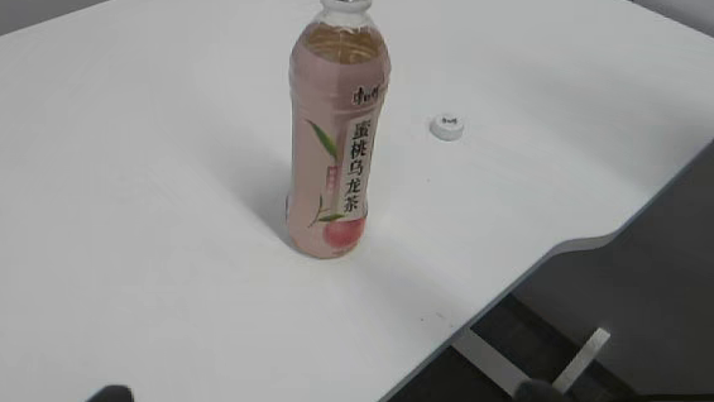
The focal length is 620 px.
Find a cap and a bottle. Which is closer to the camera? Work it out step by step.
Cap: at (447, 124), depth: about 56.5 cm
Bottle: at (339, 128), depth: about 37.4 cm
Compare the depths: 37.4 < 56.5
Closer to the camera: bottle
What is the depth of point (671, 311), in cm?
98.7
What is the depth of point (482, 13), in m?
0.735
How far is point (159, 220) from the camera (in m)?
0.486
